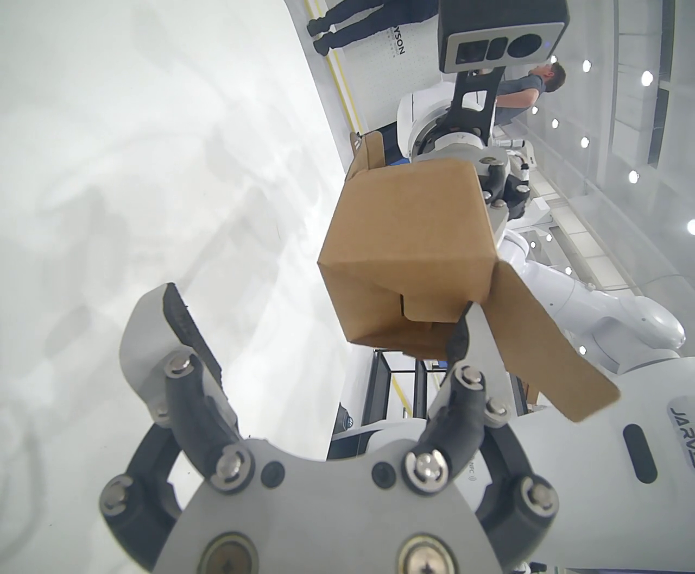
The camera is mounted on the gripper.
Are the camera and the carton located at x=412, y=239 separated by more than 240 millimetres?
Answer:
no
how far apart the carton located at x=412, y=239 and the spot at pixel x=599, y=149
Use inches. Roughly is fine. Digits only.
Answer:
222
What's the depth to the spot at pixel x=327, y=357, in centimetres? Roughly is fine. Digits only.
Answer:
44
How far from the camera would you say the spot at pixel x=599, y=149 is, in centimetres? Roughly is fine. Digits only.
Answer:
354
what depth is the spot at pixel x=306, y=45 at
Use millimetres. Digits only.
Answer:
1985
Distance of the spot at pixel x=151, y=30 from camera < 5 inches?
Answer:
no
